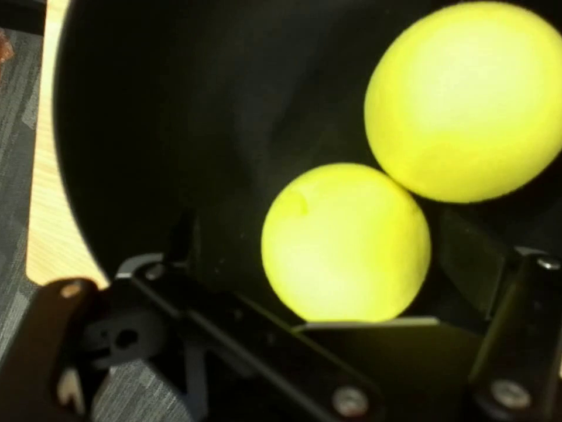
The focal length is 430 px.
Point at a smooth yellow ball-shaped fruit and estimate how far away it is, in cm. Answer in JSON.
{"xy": [473, 92], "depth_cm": 12.9}
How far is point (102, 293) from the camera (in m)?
0.11
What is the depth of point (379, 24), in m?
0.19
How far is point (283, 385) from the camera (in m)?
0.07
